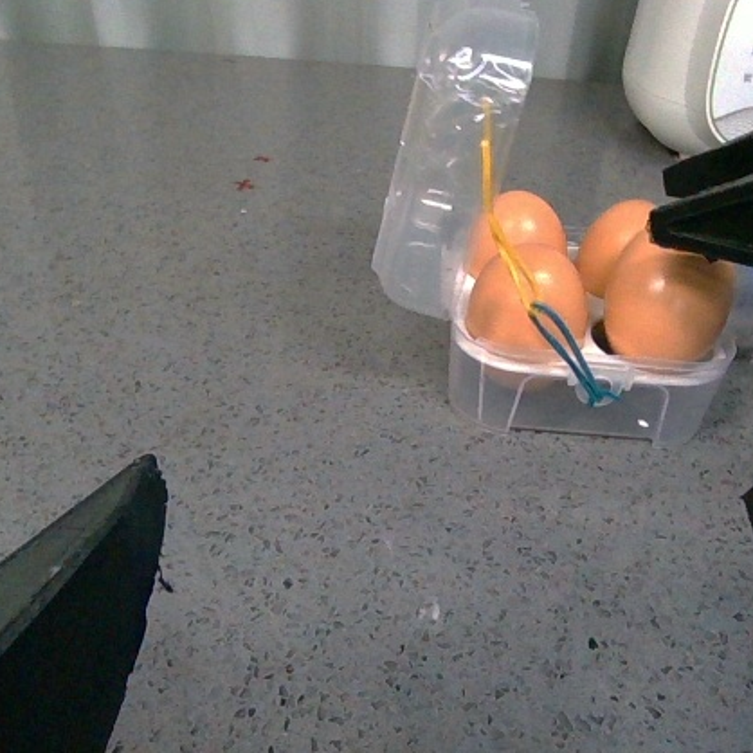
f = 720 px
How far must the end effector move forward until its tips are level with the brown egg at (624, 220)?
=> 18.6 centimetres
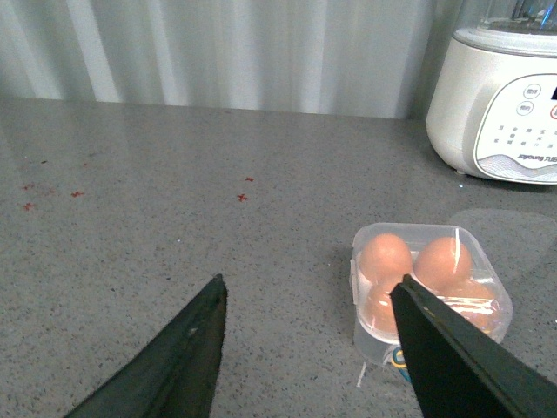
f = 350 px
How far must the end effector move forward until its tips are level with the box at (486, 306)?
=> 8.3 centimetres
